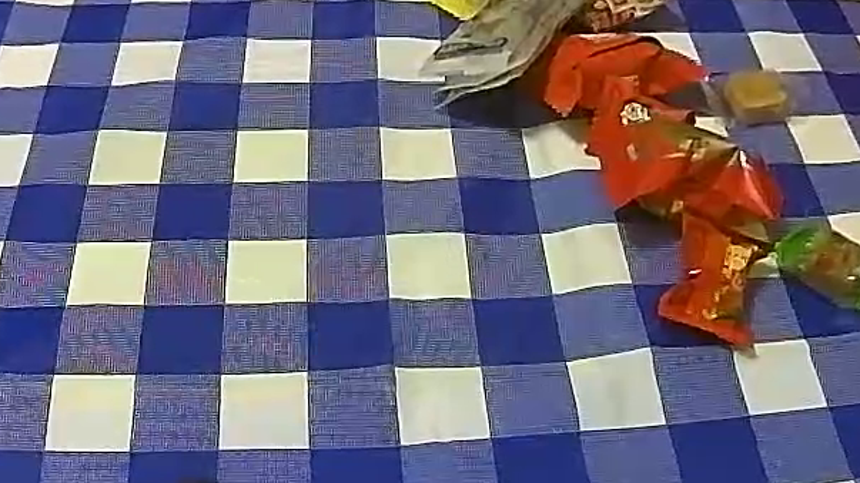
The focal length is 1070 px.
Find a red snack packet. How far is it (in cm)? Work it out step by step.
Location: (713, 264)
Opposite edges: (702, 330), (731, 234)
Span in pixels = sqrt((731 - 702)**2 + (330 - 234)**2) = 100 px
Physical span ~ 3.5 cm
Depth = focal length * physical span / span in pixels = 1070 * 3.5 / 100 = 37.5 cm
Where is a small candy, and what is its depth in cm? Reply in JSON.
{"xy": [825, 258], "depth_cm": 36.7}
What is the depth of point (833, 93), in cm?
45.2
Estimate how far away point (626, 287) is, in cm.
36.5
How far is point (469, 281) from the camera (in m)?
0.360
